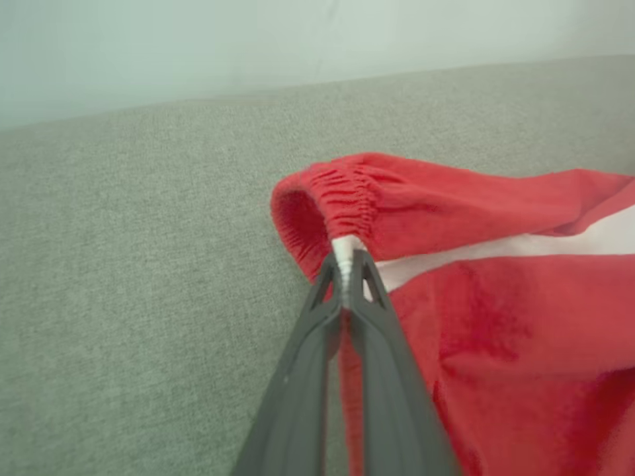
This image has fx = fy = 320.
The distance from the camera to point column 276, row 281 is 6 in.
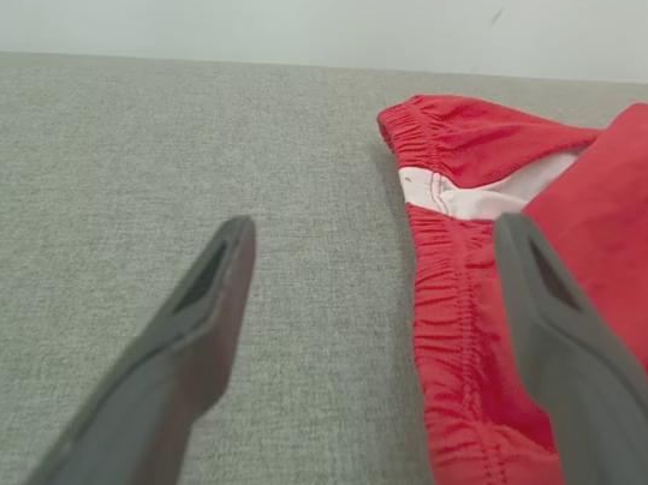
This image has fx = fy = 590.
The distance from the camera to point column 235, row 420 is 7 in.
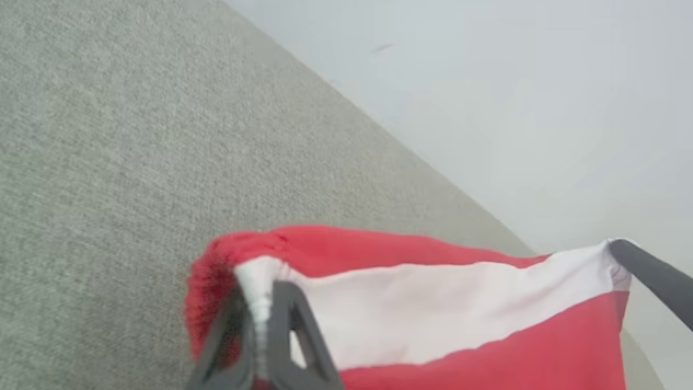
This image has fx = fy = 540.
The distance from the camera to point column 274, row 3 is 20 in.
